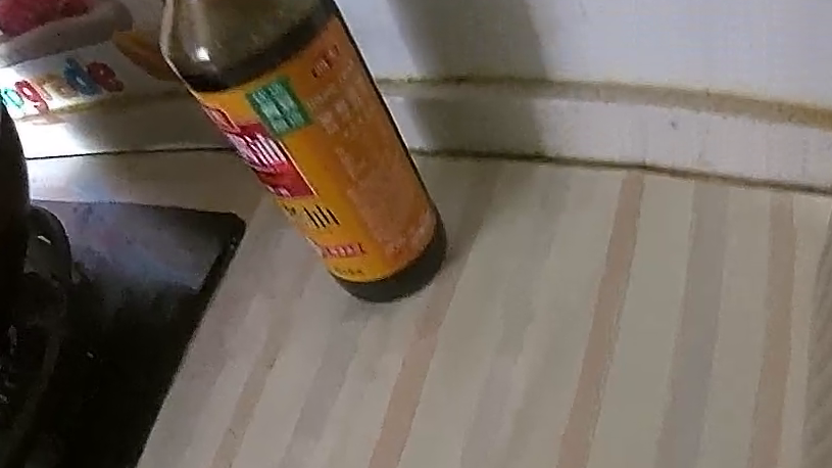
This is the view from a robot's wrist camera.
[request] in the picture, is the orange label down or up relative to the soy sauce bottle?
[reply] Down
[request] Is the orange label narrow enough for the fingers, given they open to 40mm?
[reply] No
